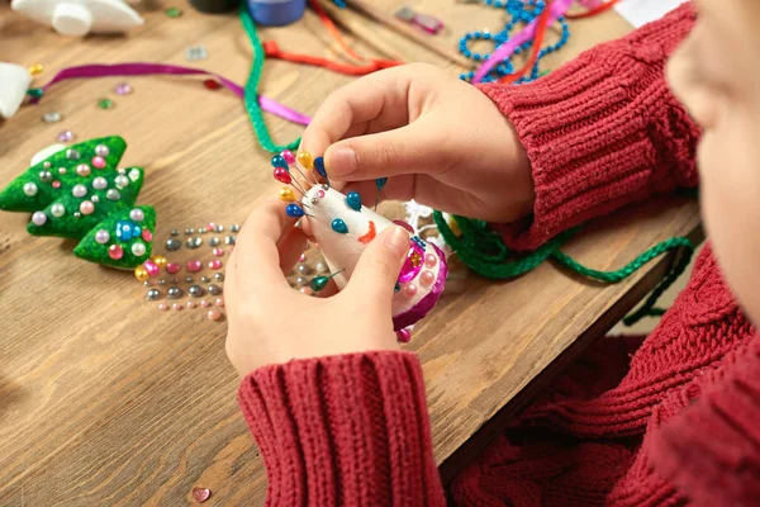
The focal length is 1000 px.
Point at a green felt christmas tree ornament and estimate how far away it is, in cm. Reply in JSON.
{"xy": [120, 238], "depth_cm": 49.0}
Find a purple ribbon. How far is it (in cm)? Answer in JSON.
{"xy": [176, 72], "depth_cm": 58.1}
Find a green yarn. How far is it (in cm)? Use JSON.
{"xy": [512, 264], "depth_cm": 49.4}
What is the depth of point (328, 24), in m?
0.613
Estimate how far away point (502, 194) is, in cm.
49.1
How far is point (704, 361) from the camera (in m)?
0.436
